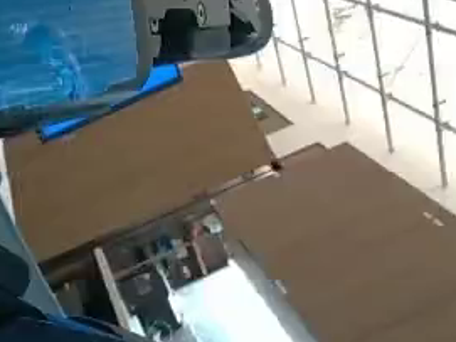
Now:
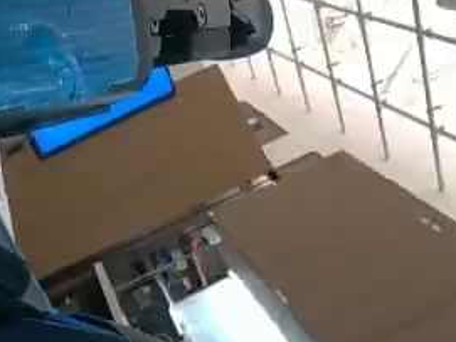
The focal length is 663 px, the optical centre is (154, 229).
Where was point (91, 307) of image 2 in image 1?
[90, 291]
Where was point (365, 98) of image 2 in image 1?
[371, 90]
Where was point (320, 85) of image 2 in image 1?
[326, 76]
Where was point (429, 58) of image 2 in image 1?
[437, 51]
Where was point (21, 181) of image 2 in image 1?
[23, 162]
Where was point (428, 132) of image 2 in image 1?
[433, 126]
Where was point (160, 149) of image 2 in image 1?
[164, 136]
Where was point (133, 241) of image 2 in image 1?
[134, 228]
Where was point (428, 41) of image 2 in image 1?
[436, 34]
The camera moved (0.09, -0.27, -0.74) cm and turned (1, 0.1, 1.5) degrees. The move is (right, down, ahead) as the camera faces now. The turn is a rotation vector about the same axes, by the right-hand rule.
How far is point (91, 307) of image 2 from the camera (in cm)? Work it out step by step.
Match in image 1: (90, 291)
Lens distortion: small
With the camera's turn undone = (90, 291) rotated by (-1, -0.1, -1.5) degrees = (91, 304)
Disparity in y = 304 - 307 = -3 px, too small to triangulate
Depth: about 380.0 cm
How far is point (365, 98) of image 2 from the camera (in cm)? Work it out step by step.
Match in image 1: (371, 90)
Lens distortion: small
With the camera's turn undone = (371, 90) rotated by (-1, -0.1, -1.5) degrees = (365, 97)
Disparity in y = 97 - 98 = -1 px, too small to triangulate
Depth: about 435.5 cm
